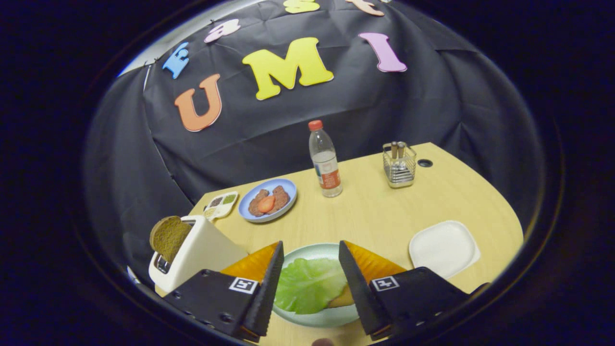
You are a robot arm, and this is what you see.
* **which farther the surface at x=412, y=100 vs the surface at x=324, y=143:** The surface at x=412, y=100
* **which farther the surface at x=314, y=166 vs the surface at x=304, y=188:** The surface at x=304, y=188
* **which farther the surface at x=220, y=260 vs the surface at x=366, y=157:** The surface at x=366, y=157
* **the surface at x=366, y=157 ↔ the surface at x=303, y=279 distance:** 54.2 cm
